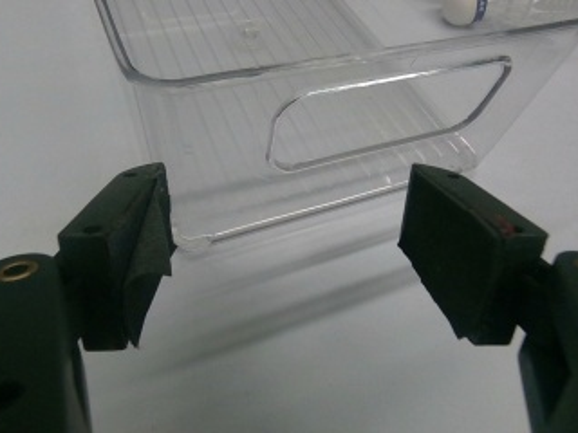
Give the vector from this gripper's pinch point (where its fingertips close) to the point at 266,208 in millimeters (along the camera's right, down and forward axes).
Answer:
(-9, 1, 61)

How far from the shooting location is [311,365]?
0.137 meters

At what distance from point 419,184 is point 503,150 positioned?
0.137 meters

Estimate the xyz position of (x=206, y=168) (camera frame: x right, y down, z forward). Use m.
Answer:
(-0.025, -0.015, 0.119)

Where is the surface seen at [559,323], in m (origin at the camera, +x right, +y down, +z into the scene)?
(0.046, 0.018, 0.068)

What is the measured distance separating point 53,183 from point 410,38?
0.227 m

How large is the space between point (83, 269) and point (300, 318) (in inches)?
3.57

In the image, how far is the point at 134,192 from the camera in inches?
3.45

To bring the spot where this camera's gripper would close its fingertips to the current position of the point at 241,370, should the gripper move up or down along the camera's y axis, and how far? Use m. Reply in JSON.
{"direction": "down", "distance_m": 0.057}

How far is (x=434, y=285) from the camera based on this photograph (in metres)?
0.100

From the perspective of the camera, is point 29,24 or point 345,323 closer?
point 345,323

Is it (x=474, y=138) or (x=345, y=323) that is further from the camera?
(x=474, y=138)

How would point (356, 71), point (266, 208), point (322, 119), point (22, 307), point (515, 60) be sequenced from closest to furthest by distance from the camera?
point (22, 307), point (356, 71), point (515, 60), point (266, 208), point (322, 119)

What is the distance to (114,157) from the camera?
17.2 centimetres

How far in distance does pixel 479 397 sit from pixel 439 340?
2.2 centimetres

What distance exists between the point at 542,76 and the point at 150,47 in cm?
18.9

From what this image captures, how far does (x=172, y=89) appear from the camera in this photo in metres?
0.084

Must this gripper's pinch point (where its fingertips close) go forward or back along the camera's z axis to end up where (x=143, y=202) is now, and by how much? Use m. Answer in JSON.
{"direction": "back", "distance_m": 0.021}

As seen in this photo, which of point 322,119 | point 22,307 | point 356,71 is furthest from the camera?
point 322,119

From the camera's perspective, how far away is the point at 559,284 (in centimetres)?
7.2

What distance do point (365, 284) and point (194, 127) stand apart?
0.307 feet

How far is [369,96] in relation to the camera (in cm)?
21.9

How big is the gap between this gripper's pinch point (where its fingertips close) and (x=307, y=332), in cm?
5.9

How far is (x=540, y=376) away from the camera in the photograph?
0.071 m

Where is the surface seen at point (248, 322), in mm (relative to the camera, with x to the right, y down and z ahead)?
(-15, 38, 142)

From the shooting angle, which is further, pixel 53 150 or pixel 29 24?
pixel 29 24

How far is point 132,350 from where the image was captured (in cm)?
13.1
